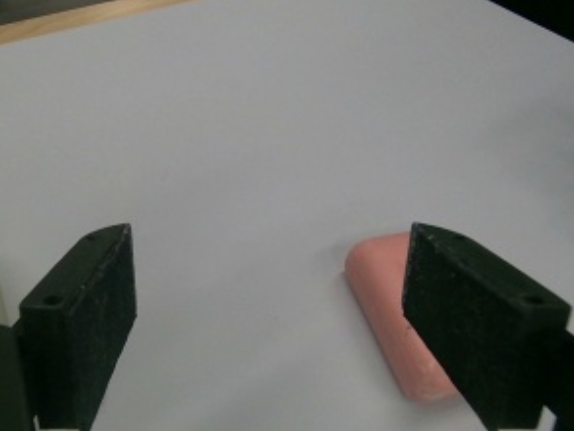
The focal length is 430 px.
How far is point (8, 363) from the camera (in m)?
0.06
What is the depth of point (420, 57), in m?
0.36
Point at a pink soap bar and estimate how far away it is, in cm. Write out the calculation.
Location: (377, 261)
Opposite edges: (372, 239), (422, 400)
Size in pixels = sqrt((422 - 372)^2 + (400 - 239)^2) = 169 px
Physical size ≈ 7.3 cm
Depth = focal length * physical size / size in pixels = 430 * 7.3 / 169 = 18.6 cm
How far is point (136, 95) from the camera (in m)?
0.31
